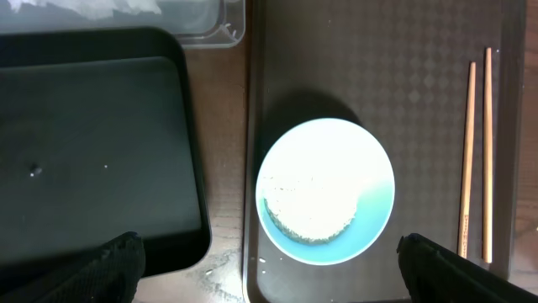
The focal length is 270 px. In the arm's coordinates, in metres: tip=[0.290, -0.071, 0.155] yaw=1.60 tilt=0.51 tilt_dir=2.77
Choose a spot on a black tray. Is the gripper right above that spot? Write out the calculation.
Black tray: pixel (359, 61)
Going straight down, the gripper lands at: (233, 188)
Offset right in the picture ~ 0.125 m
Offset up in the picture ~ 0.126 m
Picture right, in the arm's axes = (cos(yaw), sin(yaw)) = (cos(1.60), sin(1.60)) = (-0.029, 1.000)
Picture up, in the arm's axes = (-sin(yaw), cos(yaw)) = (-1.000, -0.029)
Move = offset right * picture right + offset up * picture up = 0.125 * (-0.029, 1.000) + 0.126 * (-1.000, -0.029) = (-0.130, 0.121) m
Goal = tip + move = (0.290, -0.071) + (-0.130, 0.121) = (0.160, 0.050) m
Length of the move = sqrt((-0.130)**2 + 0.121**2) = 0.178 m
Lined up (within 0.02 m)? 0.178 >= 0.02, so no
